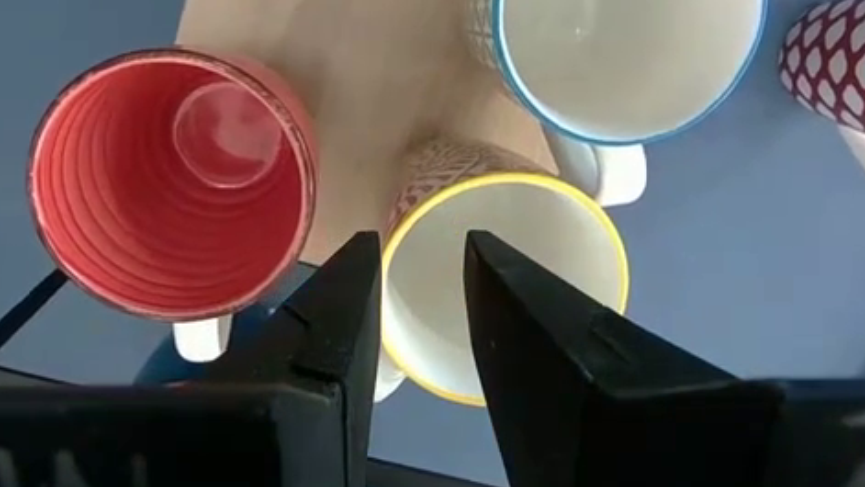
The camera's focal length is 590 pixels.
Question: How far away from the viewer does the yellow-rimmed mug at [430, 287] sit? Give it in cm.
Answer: Approximately 21.1 cm.

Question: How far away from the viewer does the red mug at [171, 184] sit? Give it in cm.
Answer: Approximately 25.3 cm.

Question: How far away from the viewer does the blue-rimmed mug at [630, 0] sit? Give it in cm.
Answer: Approximately 22.2 cm.

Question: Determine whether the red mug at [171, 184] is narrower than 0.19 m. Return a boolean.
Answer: True

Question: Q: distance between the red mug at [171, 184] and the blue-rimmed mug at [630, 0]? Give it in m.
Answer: approx 0.199 m

